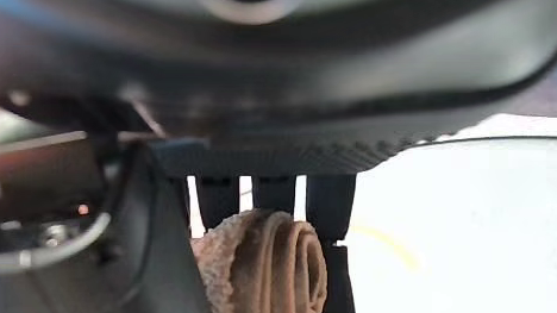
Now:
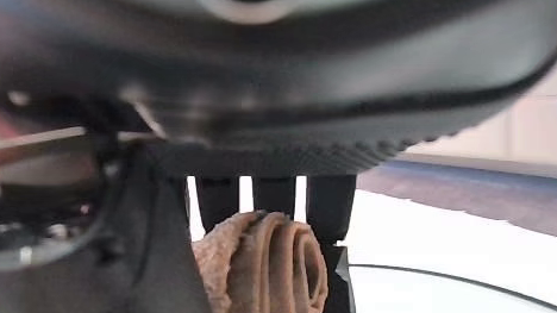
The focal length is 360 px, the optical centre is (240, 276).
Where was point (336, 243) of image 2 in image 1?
on the gripper
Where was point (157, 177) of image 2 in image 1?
on the gripper
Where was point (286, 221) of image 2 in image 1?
on the gripper
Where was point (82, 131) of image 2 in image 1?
on the gripper
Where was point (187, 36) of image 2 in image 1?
on the gripper
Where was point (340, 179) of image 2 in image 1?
on the gripper
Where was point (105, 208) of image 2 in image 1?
on the gripper
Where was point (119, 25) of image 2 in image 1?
on the gripper
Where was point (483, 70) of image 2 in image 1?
on the gripper
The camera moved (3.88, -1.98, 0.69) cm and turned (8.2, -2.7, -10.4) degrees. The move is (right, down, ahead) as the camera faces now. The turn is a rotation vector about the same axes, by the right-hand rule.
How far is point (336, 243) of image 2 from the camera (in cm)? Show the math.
Match in image 1: it moves with the camera, so can't triangulate
Depth by eye ≈ 13.2 cm
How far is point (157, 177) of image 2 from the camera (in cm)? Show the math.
Match in image 1: it moves with the camera, so can't triangulate
Depth by eye ≈ 6.2 cm
